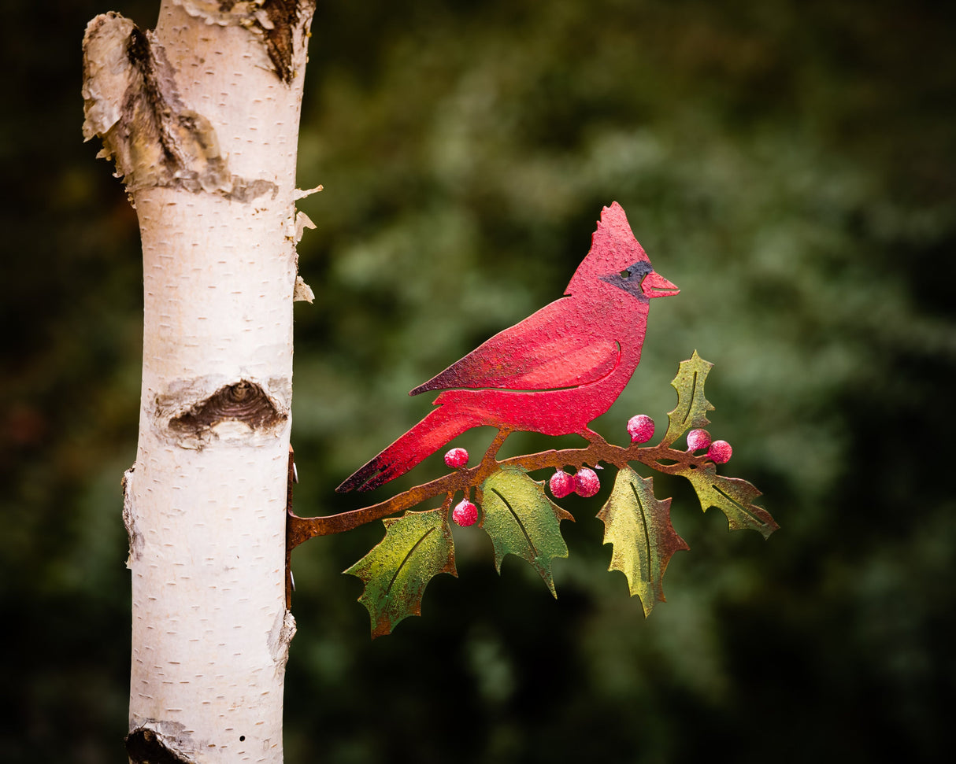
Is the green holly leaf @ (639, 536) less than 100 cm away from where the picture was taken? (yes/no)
Yes.

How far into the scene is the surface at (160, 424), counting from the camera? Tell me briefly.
The range from the camera to the surface at (160, 424) is 61.1 cm.

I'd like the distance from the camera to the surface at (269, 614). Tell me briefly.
The surface at (269, 614) has a depth from the camera of 63.8 cm.

